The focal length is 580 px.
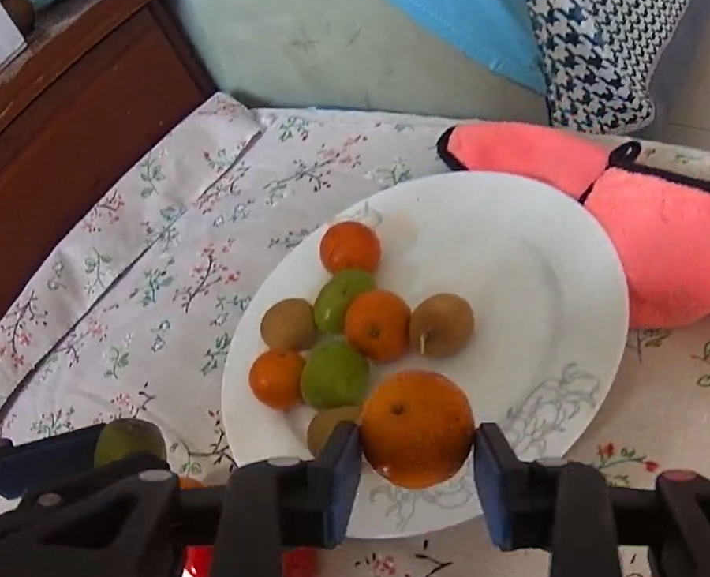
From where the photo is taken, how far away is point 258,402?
291 millimetres

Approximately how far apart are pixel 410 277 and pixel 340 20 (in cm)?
21.6

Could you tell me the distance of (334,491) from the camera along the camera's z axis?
10.0 centimetres

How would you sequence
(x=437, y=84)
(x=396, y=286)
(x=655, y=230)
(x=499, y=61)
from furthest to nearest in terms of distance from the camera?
(x=437, y=84) > (x=499, y=61) > (x=396, y=286) > (x=655, y=230)

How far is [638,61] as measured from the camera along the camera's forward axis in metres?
0.555

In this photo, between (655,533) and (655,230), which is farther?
(655,230)

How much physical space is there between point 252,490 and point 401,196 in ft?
0.889

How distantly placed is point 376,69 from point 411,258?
18.3cm

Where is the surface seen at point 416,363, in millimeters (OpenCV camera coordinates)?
(28, 35, 271)

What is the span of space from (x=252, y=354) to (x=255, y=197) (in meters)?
0.168

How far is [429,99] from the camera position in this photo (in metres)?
0.414

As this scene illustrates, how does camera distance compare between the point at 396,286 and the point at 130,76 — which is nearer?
the point at 396,286

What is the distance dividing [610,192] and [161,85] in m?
0.412

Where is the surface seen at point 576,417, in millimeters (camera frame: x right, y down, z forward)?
(83, 48, 206)

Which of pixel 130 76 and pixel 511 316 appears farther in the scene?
pixel 130 76

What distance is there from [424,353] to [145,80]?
387 millimetres

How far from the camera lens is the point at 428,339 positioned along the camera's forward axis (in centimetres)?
25.5

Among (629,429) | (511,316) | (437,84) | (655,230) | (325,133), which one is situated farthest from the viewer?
(325,133)

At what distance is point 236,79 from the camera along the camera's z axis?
0.530m

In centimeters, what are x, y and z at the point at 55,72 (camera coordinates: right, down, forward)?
(-24.4, -17.2, 40.6)

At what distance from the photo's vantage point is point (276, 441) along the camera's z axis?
27.1 centimetres

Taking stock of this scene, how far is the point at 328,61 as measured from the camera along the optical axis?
446mm

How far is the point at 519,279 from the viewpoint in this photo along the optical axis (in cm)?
27.3
